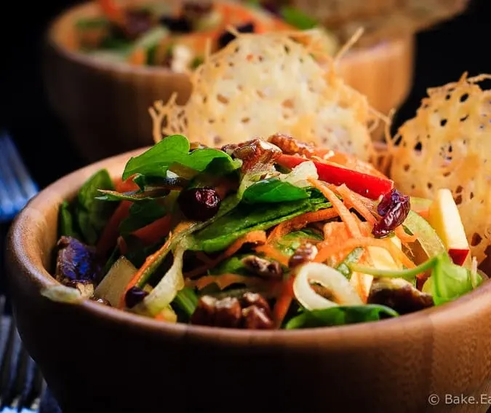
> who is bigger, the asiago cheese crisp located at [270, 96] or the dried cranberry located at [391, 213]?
the asiago cheese crisp
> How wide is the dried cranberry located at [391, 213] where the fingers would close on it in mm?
about 9 millimetres
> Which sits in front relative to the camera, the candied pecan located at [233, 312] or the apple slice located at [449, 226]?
the candied pecan
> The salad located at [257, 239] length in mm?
about 127 millimetres
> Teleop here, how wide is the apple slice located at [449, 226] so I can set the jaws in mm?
about 9 millimetres
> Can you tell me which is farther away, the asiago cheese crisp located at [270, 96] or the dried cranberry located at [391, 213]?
the asiago cheese crisp
